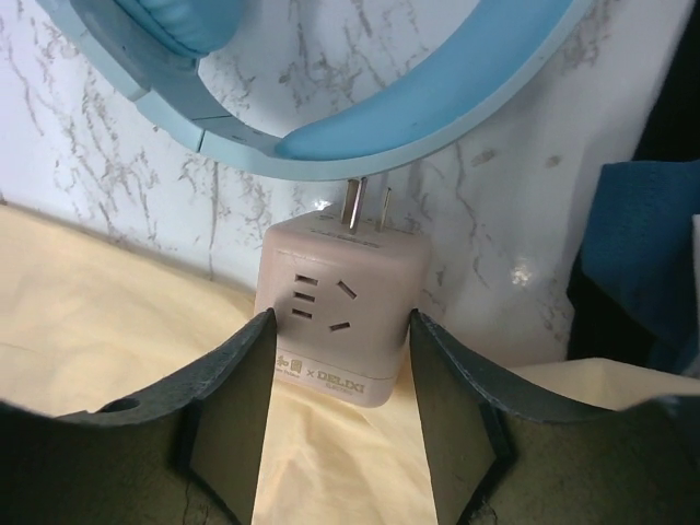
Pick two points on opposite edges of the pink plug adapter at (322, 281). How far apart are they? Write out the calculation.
Actual size ≈ 5.4 cm
Edges: (260, 265), (415, 306)
Apparent size = √((415 − 260)² + (306 − 265)²) = 160 px
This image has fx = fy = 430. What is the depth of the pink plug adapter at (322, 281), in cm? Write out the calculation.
Depth = focal length × actual size / apparent size = 430 × 5.4 / 160 = 14.5 cm
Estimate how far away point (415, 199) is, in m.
0.187
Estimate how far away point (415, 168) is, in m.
0.184
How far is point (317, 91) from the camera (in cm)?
18.7
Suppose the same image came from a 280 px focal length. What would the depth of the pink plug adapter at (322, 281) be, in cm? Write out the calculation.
Depth = focal length × actual size / apparent size = 280 × 5.4 / 160 = 9.4 cm
